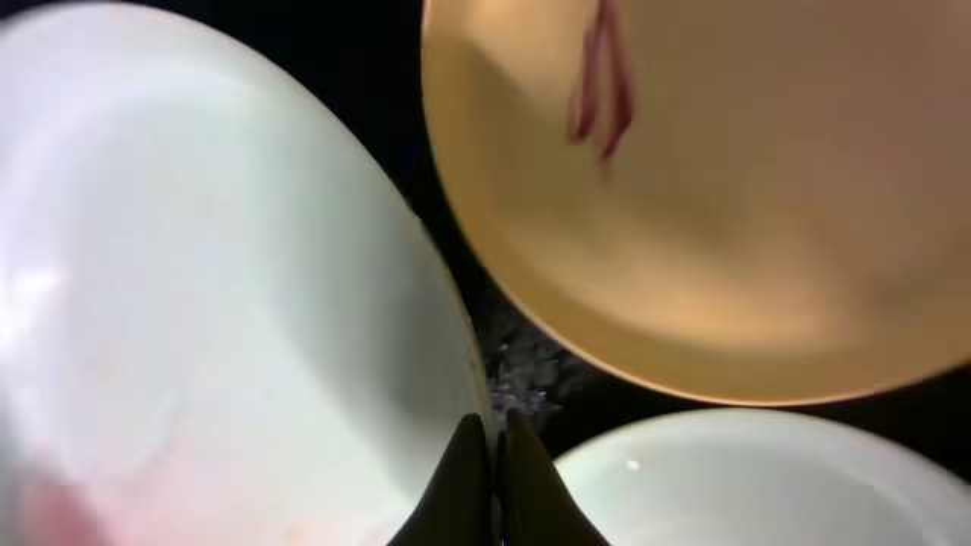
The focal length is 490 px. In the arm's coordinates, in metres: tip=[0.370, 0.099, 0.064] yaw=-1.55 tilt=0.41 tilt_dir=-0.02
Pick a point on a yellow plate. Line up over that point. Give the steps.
Yellow plate: pixel (736, 258)
Spot straight below the gripper: (478, 377)
Error right in the picture: about 0.081 m
Error up in the picture: about 0.037 m
Picture right, in the arm's axes = (cos(yaw), sin(yaw)) = (cos(-1.55), sin(-1.55)) = (0.021, -1.000)
Picture up, in the arm's axes = (-sin(yaw), cos(yaw)) = (1.000, 0.021)
Move = error right * picture right + error up * picture up = 0.081 * (0.021, -1.000) + 0.037 * (1.000, 0.021) = (0.039, -0.080) m
New position = tip + move = (0.370, 0.099) + (0.039, -0.080) = (0.409, 0.019) m
Distance to move = sqrt(0.039^2 + (-0.080)^2) = 0.089 m
Already lined up (within 0.02 m)? 0.089 >= 0.02, so no
